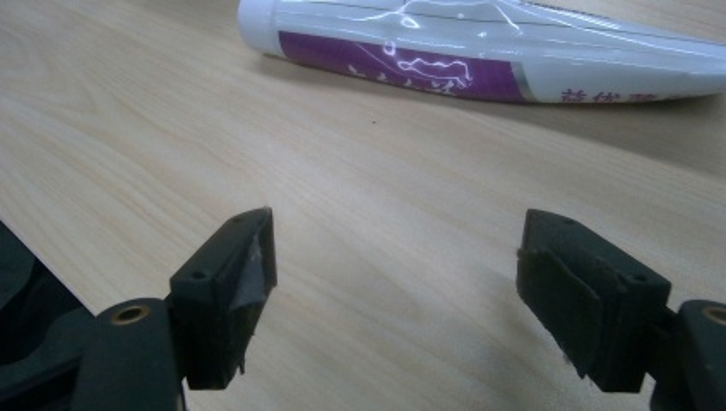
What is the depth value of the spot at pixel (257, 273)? It's 8.6 cm away.
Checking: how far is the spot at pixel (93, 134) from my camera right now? That's 18.0 cm.
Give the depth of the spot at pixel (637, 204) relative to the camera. Estimated at 12.3 cm.
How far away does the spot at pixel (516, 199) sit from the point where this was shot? 13.2 cm or so.
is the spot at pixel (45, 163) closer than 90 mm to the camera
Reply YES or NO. NO
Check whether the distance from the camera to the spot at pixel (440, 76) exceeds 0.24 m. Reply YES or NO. NO
